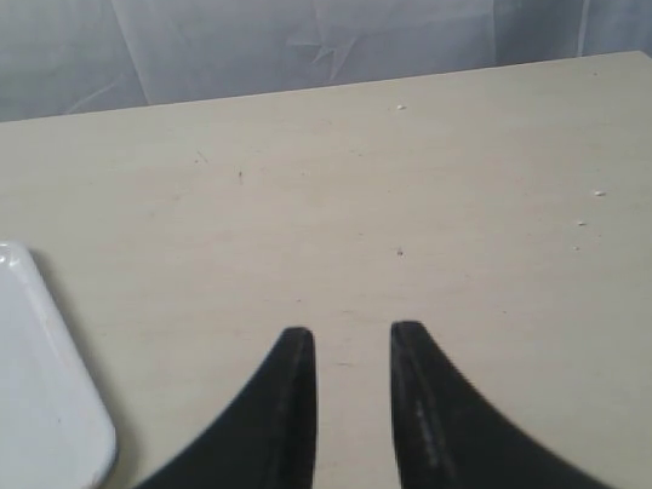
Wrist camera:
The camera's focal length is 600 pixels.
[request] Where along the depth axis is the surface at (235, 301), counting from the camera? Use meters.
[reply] It's 0.380 meters away.
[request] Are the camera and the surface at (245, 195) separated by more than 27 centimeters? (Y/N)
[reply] Y
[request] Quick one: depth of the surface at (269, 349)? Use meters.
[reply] Around 0.346 meters.
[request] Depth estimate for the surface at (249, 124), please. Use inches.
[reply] Roughly 23.0 inches from the viewpoint.
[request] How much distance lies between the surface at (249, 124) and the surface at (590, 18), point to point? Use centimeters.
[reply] Roughly 42.8 centimeters.
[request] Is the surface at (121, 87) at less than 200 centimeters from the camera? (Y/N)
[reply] Y
